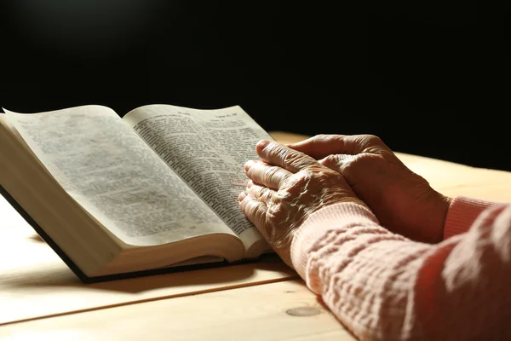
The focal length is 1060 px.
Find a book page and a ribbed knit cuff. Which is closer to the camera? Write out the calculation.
Book page: pixel (115, 176), depth ≈ 90.6 cm
Ribbed knit cuff: pixel (324, 226), depth ≈ 80.4 cm
Comparison: 80.4 < 90.6
Answer: ribbed knit cuff
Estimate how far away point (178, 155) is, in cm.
95.4
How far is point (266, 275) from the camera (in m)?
0.85
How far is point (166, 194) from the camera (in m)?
0.90
